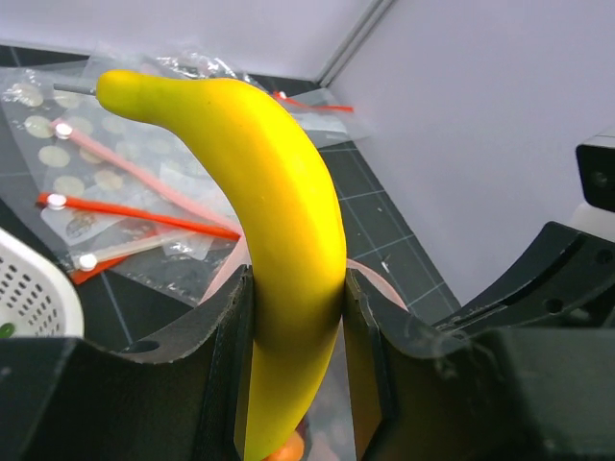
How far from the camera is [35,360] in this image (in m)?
0.03

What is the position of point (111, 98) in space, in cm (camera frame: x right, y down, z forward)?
(-6.7, -4.5, 12.7)

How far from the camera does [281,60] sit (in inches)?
30.48

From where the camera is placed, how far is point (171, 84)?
0.401 feet

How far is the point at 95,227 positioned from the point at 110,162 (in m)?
0.09

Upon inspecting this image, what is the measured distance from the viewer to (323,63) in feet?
2.80

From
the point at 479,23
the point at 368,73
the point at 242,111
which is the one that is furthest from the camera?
the point at 368,73

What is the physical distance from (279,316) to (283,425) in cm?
5.2

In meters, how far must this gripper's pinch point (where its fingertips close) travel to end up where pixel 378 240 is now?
0.54

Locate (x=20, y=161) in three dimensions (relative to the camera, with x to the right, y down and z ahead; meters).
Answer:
(-0.300, -0.074, 0.388)

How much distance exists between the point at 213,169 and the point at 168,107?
0.081 ft

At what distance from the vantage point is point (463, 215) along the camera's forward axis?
745mm

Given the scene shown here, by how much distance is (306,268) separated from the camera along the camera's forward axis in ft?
0.39

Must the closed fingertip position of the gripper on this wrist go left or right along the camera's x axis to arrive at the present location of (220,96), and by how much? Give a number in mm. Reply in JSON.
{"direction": "left", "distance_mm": 24}

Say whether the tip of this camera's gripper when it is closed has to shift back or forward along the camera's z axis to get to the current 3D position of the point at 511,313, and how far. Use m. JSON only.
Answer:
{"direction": "forward", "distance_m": 0.031}

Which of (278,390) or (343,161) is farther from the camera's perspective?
(343,161)

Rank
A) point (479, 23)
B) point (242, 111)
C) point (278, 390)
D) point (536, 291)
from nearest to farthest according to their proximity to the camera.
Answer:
1. point (242, 111)
2. point (278, 390)
3. point (536, 291)
4. point (479, 23)

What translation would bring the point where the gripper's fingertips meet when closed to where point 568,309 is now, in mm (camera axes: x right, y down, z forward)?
(123, 17, 22)

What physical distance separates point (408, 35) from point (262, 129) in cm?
76.0

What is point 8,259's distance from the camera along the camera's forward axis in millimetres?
276

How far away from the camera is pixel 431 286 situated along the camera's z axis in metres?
0.70

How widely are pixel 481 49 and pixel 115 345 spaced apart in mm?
723

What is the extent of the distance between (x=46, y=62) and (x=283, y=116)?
20.07 inches

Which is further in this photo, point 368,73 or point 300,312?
point 368,73

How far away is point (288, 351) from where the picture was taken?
0.13 meters

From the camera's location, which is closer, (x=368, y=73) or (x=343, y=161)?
(x=343, y=161)

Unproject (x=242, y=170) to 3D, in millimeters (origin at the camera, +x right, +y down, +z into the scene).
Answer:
(-20, -19, 114)
